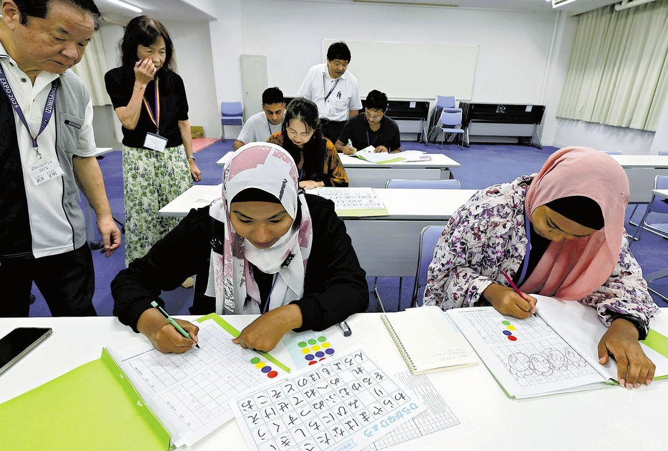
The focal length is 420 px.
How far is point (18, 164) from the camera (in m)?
1.098
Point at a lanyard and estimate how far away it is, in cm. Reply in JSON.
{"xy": [157, 108], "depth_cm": 187.8}
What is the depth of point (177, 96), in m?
1.947
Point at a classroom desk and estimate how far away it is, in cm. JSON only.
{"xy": [374, 232], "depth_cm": 188.3}
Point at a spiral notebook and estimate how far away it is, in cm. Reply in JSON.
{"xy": [428, 340], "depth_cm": 96.2}
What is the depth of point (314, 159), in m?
2.207
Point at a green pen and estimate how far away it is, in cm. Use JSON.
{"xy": [172, 321], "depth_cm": 92.4}
